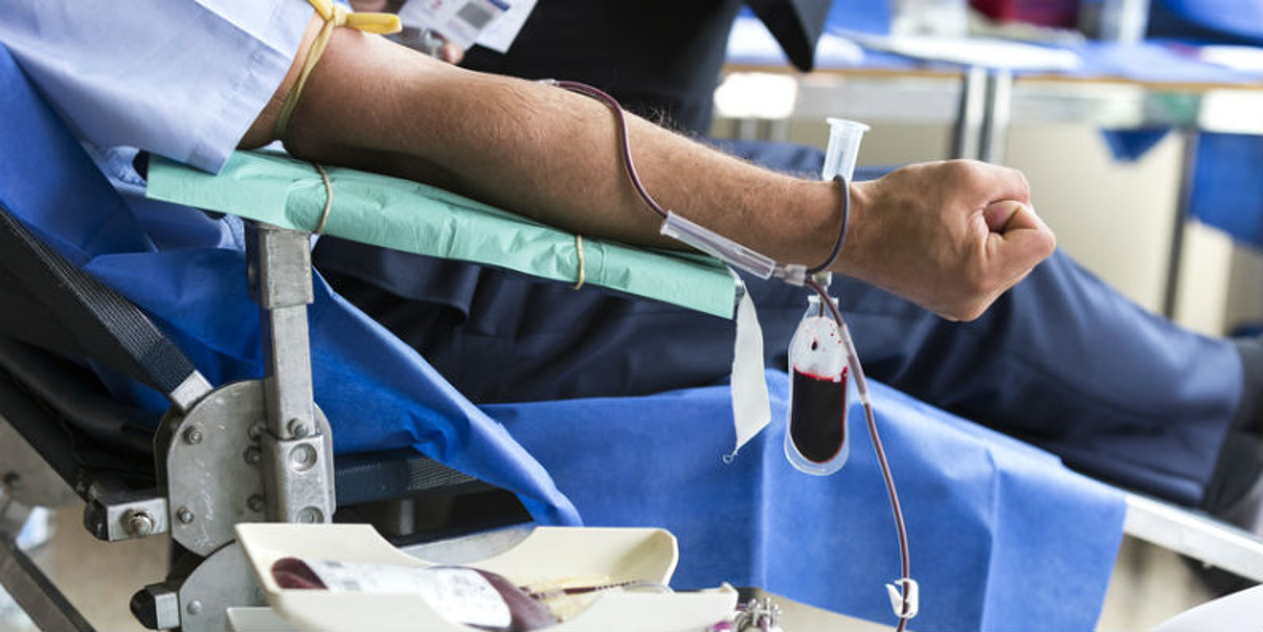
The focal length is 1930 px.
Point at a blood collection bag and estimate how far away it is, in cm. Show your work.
Pixel: (817, 395)
Edge pixels: (817, 296), (817, 475)
Apparent size = 475 − 296 = 179 px
True size ≈ 9.4 cm
Depth = focal length × true size / apparent size = 1930 × 9.4 / 179 = 101.4 cm
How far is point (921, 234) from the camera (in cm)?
102.5
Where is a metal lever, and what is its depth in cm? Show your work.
Pixel: (289, 381)
Edge pixels: (276, 228), (301, 521)
Apparent size = √((301 − 276)² + (521 − 228)²) = 294 px
True size ≈ 14.5 cm
Depth = focal length × true size / apparent size = 1930 × 14.5 / 294 = 95.2 cm
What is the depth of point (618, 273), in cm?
99.3
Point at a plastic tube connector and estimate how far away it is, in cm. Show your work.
Pixel: (719, 245)
Edge pixels: (663, 222), (800, 284)
Apparent size = √((800 − 663)² + (284 − 222)²) = 150 px
True size ≈ 7.7 cm
Depth = focal length × true size / apparent size = 1930 × 7.7 / 150 = 99.1 cm
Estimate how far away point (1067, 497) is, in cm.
126.5
